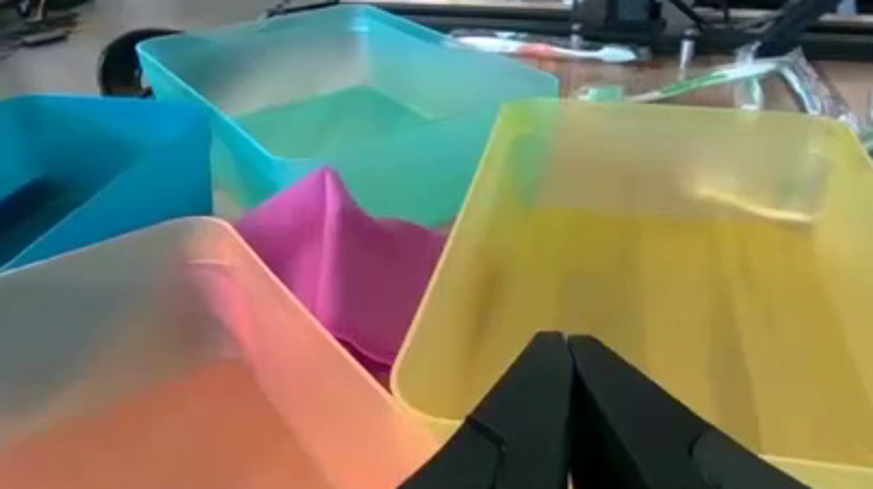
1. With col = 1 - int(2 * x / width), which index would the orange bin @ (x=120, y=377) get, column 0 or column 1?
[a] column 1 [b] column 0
a
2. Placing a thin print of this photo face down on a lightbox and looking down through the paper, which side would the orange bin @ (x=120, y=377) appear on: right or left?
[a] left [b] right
b
